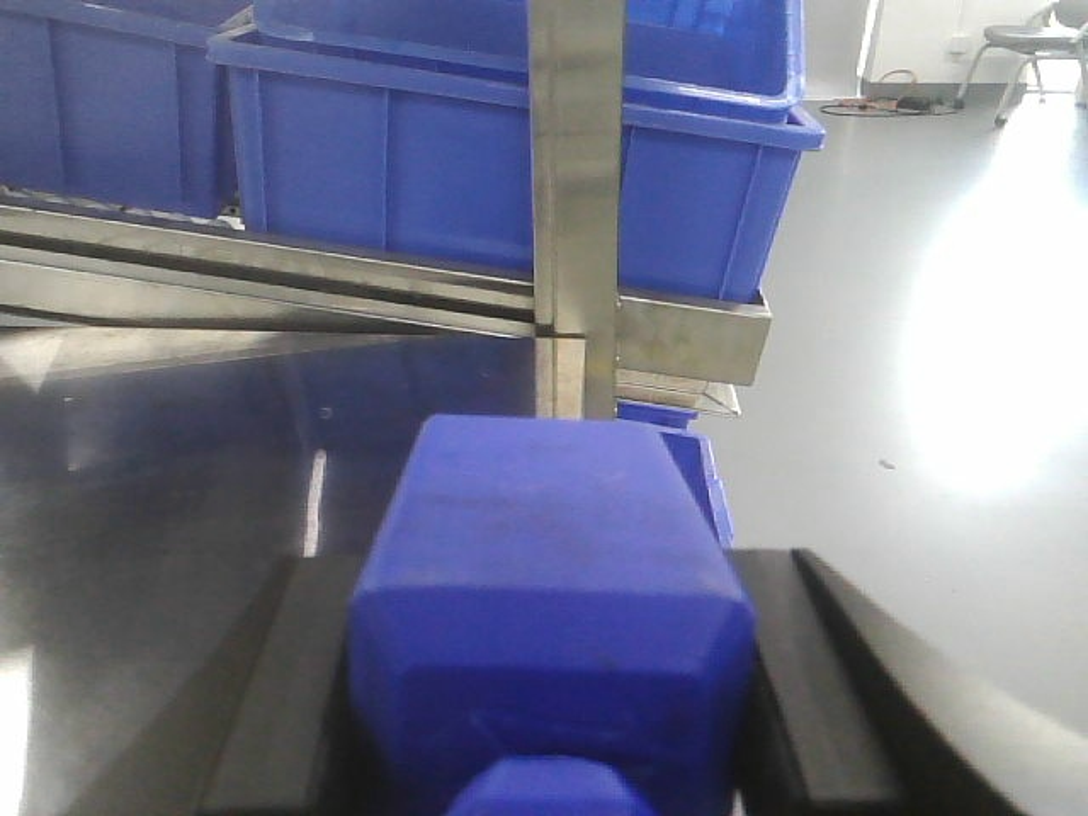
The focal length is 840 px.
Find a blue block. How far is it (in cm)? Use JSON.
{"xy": [549, 604], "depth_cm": 7.9}
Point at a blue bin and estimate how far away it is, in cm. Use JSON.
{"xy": [111, 84], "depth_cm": 70.8}
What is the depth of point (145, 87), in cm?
71.0
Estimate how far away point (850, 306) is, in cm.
239.8
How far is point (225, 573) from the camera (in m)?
0.428
